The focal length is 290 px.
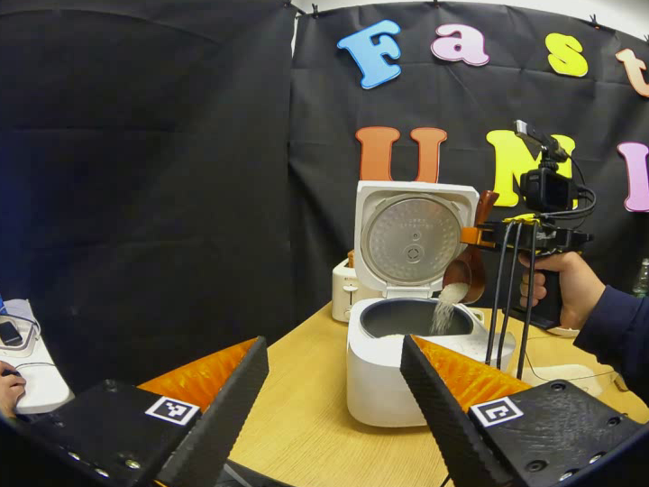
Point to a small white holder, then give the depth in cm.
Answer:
(342,293), 68.7 cm

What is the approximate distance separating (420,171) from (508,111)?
0.41 meters

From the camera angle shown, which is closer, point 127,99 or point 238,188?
point 127,99

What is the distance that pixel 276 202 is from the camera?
3.133 feet

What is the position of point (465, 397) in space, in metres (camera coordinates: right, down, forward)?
(0.050, 0.067, 0.083)

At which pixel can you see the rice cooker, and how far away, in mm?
(380,374), 292 mm

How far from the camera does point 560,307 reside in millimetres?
233

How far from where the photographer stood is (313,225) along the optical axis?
100.8 centimetres

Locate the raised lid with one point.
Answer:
(413, 234)

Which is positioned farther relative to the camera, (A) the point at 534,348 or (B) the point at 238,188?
(B) the point at 238,188

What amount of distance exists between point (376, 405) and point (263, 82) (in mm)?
1022

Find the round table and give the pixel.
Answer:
(312, 437)

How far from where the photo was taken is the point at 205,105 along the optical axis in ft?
2.28

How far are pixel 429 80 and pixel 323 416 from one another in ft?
3.58

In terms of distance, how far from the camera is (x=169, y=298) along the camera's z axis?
736 mm

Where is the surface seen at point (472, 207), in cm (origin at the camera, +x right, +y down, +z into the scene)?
(26.3, -6.8, 45.9)

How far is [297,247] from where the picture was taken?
1044mm

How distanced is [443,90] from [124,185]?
102.9cm

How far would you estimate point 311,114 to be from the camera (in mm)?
936

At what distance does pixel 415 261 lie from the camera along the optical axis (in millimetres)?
524

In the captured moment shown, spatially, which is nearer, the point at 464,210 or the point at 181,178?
the point at 464,210
